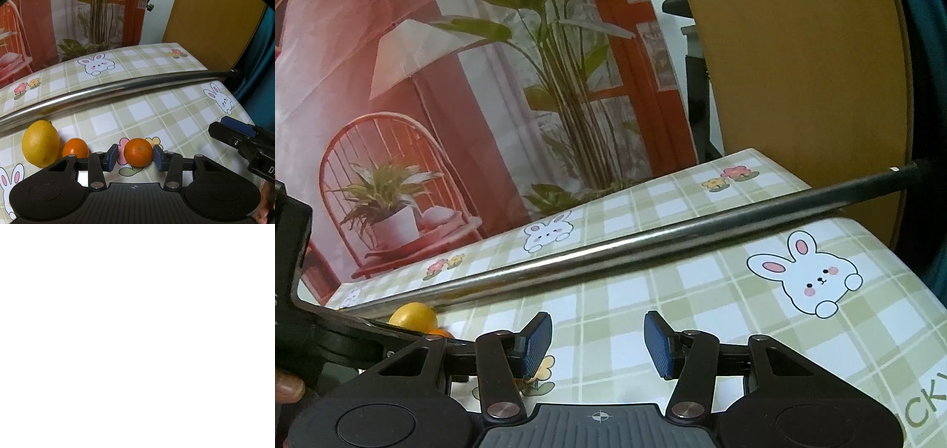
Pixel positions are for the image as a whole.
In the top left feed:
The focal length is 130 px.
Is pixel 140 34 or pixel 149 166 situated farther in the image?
pixel 140 34

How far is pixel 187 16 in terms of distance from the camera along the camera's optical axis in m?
0.322

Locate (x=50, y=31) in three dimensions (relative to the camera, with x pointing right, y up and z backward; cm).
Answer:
(-29.9, 30.1, -30.5)

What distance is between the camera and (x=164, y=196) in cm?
5.1

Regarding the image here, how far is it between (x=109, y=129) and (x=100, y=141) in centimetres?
2.3

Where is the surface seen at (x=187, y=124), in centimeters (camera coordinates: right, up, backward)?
(9.1, -1.3, -20.8)

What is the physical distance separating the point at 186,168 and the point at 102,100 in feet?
0.545

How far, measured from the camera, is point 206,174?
0.209ft

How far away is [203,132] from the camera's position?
0.203m

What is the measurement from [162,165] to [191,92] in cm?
20.2

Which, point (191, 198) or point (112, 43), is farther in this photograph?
point (112, 43)

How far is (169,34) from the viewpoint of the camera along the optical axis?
0.415m

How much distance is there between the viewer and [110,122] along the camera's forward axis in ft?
0.624

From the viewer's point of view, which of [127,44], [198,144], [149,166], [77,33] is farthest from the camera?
[127,44]

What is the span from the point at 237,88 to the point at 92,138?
0.609 meters

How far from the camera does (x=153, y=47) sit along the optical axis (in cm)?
35.5

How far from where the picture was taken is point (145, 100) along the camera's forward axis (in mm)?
224
